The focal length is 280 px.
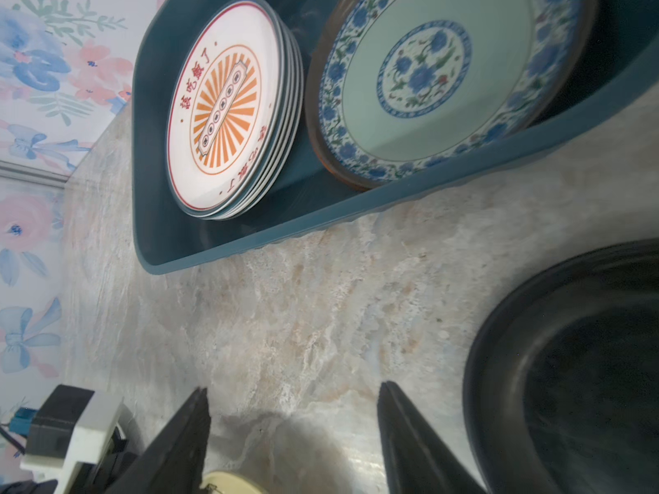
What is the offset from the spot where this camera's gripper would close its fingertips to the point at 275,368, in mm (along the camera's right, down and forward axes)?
(-36, 50, 148)

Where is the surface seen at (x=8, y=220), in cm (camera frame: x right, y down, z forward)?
(-80.6, -6.3, 58.7)

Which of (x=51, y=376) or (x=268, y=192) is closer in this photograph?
(x=268, y=192)

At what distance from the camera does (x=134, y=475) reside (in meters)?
0.058

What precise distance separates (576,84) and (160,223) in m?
0.317

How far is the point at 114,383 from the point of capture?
15.94 inches

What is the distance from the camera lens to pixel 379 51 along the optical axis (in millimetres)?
196

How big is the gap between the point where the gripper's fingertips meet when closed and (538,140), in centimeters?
11.6

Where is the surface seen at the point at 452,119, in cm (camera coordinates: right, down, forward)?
(6.9, -6.9, 17.1)

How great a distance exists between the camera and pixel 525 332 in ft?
0.484

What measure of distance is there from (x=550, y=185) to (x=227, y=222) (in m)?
0.254

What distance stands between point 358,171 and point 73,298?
70.3 centimetres

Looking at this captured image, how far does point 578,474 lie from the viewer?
0.141 meters

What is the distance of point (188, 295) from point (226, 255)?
0.182 m

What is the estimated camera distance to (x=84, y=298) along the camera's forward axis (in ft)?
1.664

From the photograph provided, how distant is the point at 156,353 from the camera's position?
1.132ft

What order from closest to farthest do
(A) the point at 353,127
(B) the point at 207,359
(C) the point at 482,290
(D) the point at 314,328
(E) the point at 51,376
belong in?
(C) the point at 482,290
(A) the point at 353,127
(D) the point at 314,328
(B) the point at 207,359
(E) the point at 51,376

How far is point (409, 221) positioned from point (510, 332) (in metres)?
0.081

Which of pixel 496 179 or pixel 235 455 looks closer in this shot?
pixel 496 179

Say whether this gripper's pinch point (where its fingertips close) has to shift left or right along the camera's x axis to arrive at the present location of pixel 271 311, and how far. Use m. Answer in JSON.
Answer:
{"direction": "left", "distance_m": 0.042}

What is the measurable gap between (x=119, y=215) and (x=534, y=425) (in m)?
0.568

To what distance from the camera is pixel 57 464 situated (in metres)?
0.158

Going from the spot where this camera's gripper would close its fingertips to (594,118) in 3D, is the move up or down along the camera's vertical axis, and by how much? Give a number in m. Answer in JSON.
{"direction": "up", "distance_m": 0.087}

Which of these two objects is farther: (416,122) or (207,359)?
(207,359)

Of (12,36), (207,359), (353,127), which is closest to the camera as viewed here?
(353,127)

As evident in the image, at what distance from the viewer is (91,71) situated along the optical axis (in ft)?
1.403

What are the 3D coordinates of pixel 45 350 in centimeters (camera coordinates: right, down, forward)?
(-70.9, 24.4, 59.9)
